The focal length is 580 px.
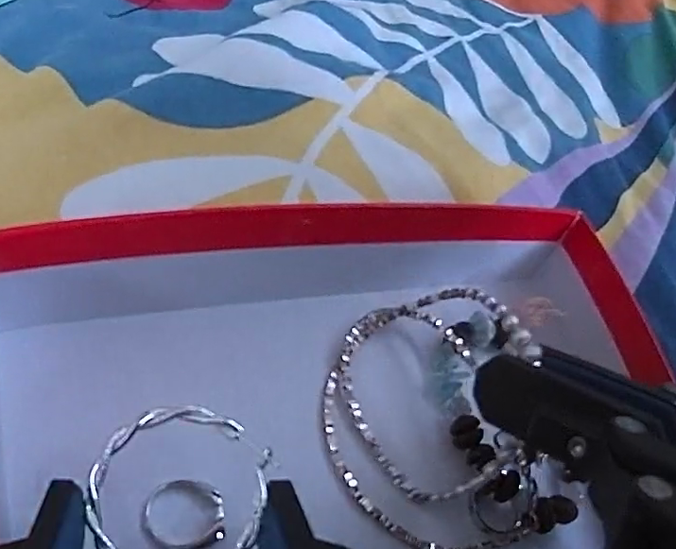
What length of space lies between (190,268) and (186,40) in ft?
0.503

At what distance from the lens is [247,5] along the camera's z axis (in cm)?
30.1

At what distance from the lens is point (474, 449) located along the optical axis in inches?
6.56

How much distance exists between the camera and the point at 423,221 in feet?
0.582

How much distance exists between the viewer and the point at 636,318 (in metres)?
0.187

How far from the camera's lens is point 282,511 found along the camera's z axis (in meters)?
0.103

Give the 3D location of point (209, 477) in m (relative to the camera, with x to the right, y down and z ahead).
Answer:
(-0.031, 0.051, 0.136)

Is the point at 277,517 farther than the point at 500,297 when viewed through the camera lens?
No

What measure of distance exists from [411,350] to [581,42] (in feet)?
1.111

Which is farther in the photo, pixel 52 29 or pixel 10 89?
pixel 52 29

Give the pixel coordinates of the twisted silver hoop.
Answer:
[118, 540]

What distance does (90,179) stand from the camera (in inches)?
7.02

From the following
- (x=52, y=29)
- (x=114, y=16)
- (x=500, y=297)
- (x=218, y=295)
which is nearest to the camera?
(x=218, y=295)

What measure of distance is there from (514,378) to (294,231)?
0.070 m

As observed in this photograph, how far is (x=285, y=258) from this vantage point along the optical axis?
0.164 meters

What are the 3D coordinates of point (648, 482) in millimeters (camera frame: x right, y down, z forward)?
(57, 33, 87)

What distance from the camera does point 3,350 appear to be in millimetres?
135

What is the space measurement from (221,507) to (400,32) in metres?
0.292
